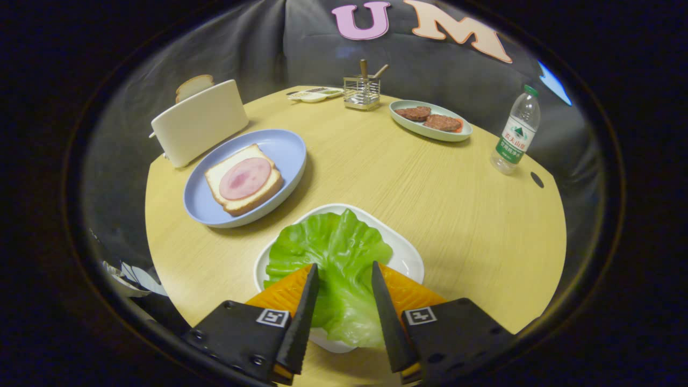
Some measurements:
> Where along the depth axis is the spot at pixel (346, 159), counting from the camera in cm? Don't use digits.
Twenty-nine centimetres.
> Between the spot at pixel (412, 137) and the spot at pixel (346, 153), what's the distance in cm? Don't use digits.
Fifteen centimetres.
> Could you check which is nearer to the camera, the spot at pixel (267, 85) or the spot at pixel (365, 238)?
The spot at pixel (365, 238).
> Say the depth of the spot at pixel (412, 137). (in cm) Don't use digits.
Thirty-three centimetres.
> From this vantage point, how far off is the spot at pixel (444, 145) in cm? Don't use digits.
Thirty-one centimetres.
> Let me check the distance from the spot at pixel (346, 159) to the spot at pixel (444, 145). (in cm) Don't use digits.
Twenty-one centimetres.
> how far away is the spot at pixel (413, 261) from the camera in this shot
(in cm) Don't use digits.
Seventeen centimetres.
